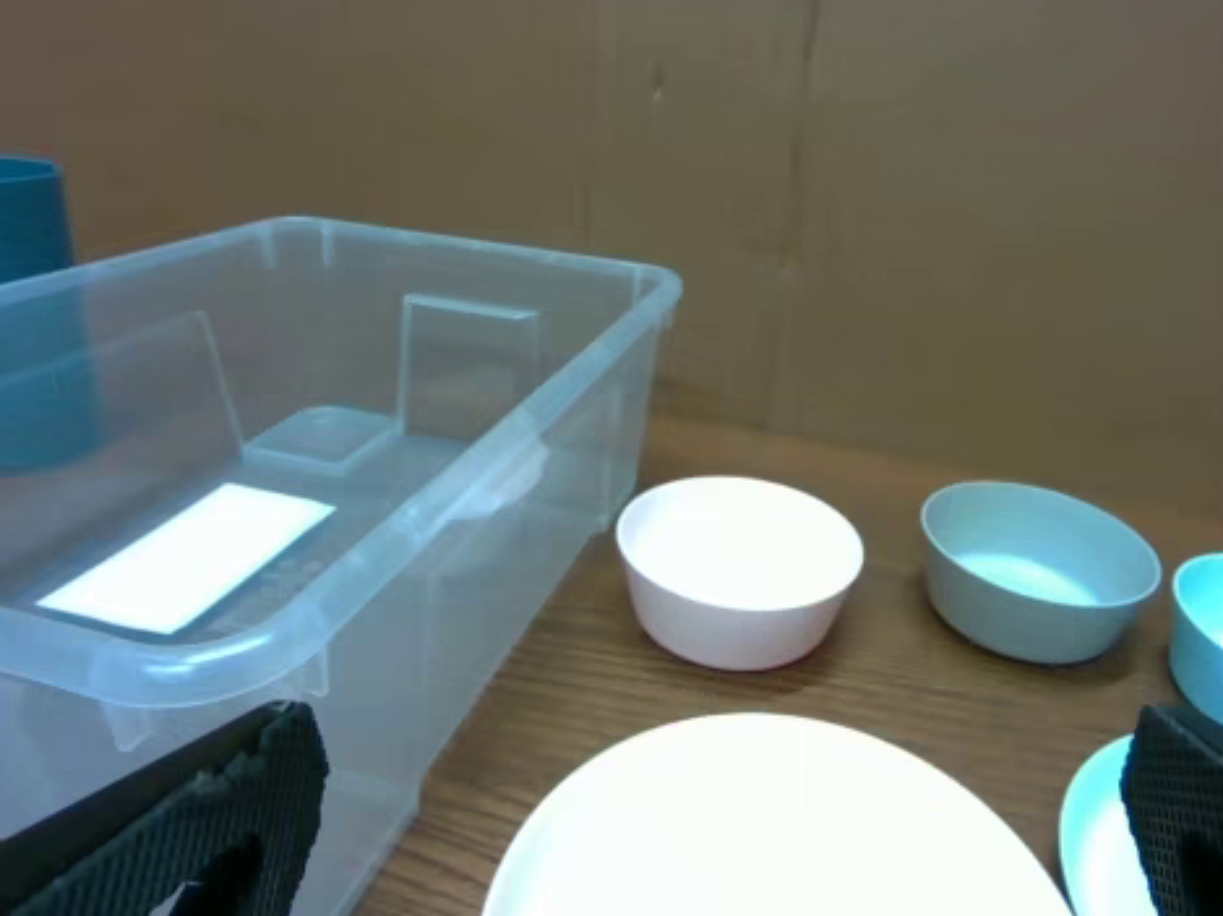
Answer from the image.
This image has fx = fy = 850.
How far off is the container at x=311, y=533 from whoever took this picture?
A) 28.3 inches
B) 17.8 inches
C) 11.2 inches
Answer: B
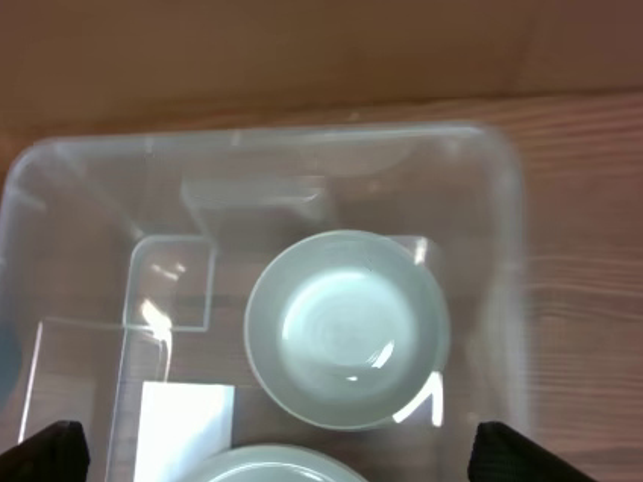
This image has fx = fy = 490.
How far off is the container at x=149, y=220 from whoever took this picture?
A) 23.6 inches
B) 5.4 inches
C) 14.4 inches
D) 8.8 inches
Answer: C
